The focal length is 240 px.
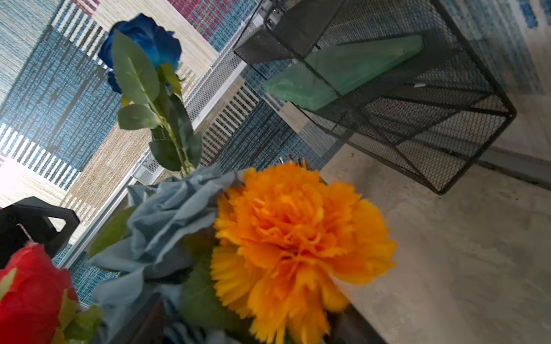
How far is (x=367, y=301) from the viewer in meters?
0.407

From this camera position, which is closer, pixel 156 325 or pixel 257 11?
pixel 156 325

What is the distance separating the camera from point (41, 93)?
0.514 m

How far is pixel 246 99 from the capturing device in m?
0.651

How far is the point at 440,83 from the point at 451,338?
30.5 cm

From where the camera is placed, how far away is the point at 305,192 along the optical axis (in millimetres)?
98

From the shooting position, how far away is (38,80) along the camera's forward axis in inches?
19.82

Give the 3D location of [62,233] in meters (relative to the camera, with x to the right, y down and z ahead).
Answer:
(-0.219, 0.059, 0.221)

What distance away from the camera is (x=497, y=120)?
0.337m

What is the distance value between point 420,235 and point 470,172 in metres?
0.121

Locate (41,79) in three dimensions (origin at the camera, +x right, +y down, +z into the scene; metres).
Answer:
(-0.556, -0.206, 0.504)

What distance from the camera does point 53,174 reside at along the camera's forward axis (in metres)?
0.579

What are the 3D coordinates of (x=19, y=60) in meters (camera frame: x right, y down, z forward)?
(-0.587, -0.240, 0.481)

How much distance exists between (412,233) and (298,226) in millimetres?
403

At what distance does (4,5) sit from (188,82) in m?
0.401

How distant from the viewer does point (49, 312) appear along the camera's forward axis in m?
0.131

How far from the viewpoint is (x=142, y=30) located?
0.197m

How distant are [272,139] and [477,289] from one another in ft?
1.676

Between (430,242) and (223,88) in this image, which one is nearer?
(430,242)

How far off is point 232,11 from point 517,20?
0.510 metres

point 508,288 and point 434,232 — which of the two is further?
point 434,232

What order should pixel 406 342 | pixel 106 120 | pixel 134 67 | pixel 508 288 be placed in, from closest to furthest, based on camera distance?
pixel 134 67 < pixel 508 288 < pixel 406 342 < pixel 106 120

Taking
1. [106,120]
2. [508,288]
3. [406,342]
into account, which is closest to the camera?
[508,288]
